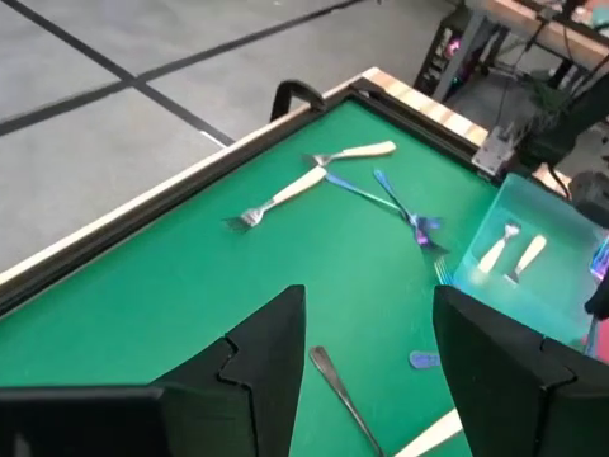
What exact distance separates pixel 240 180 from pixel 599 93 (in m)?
0.507

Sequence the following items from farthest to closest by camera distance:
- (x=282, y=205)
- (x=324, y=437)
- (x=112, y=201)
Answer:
(x=112, y=201), (x=282, y=205), (x=324, y=437)

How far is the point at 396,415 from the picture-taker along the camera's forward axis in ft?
1.416

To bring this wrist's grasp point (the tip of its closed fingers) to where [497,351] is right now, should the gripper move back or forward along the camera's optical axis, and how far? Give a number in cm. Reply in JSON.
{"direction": "back", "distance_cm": 3.9}

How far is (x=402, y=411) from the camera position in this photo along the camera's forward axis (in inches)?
17.12

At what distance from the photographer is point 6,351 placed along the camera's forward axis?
1.317 feet

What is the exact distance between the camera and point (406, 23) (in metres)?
3.439

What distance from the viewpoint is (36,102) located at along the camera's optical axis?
6.146 feet

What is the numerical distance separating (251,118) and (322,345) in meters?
1.829

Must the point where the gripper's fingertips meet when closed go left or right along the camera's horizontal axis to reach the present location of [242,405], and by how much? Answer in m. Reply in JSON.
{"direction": "left", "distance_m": 0.026}

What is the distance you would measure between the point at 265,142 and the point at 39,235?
1.150m

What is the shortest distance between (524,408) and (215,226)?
0.513 metres

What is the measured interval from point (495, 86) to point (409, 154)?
2286mm

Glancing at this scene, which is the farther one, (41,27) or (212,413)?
(41,27)

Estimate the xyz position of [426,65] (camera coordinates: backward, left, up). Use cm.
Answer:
(-253.7, -77.2, 102.6)

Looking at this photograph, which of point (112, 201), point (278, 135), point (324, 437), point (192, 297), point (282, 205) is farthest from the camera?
point (112, 201)

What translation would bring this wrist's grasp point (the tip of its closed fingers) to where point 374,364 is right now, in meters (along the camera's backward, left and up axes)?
(-0.358, -0.064, -0.137)

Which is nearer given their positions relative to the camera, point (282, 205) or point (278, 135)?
point (282, 205)

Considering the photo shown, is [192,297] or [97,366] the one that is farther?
[192,297]

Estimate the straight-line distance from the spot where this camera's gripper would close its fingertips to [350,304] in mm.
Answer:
415

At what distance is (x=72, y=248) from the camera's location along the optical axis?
0.470 m

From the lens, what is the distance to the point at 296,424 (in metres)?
0.408

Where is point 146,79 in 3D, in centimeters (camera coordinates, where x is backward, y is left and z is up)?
(-215.5, 80.2, 76.2)

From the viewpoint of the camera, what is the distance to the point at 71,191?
1.599 metres

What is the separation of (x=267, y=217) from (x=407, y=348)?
256mm

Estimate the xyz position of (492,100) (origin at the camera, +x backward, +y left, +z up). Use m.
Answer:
(-2.497, -1.183, 0.801)

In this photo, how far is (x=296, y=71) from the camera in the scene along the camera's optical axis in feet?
8.328
